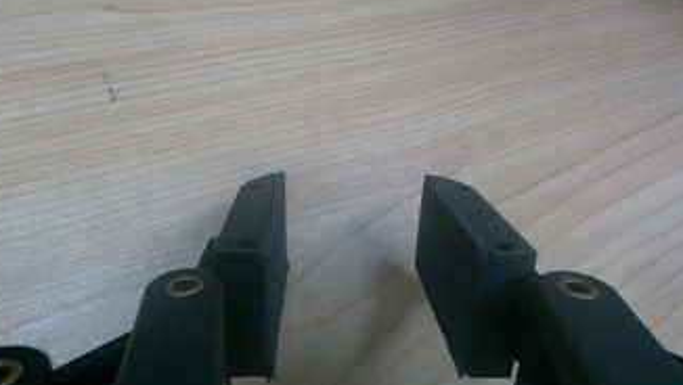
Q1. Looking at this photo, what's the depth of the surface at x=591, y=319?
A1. 6.3 cm

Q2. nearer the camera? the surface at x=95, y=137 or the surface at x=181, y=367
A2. The surface at x=181, y=367

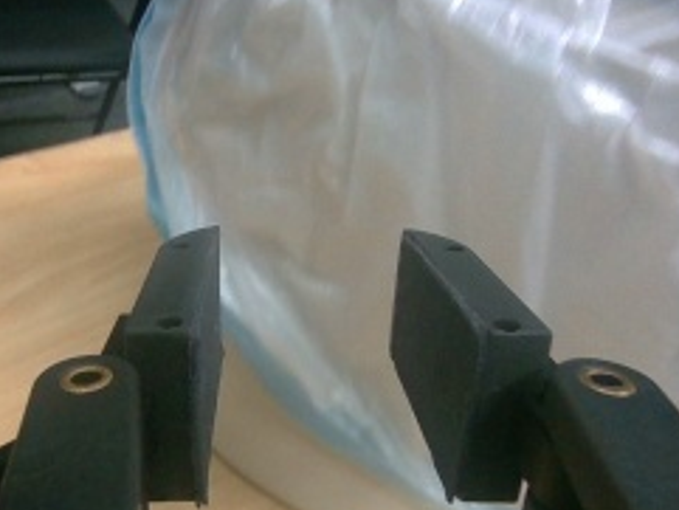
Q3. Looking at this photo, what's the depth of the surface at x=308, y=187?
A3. 17.9 cm

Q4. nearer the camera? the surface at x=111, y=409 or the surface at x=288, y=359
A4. The surface at x=111, y=409

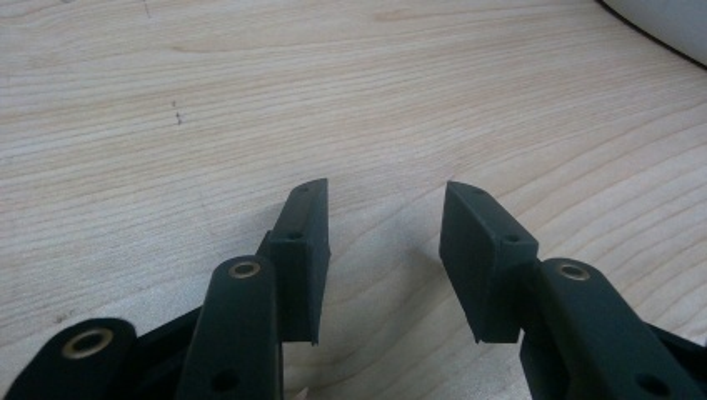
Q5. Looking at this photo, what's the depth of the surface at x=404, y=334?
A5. 10.2 cm

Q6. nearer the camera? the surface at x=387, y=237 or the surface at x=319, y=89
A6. The surface at x=387, y=237

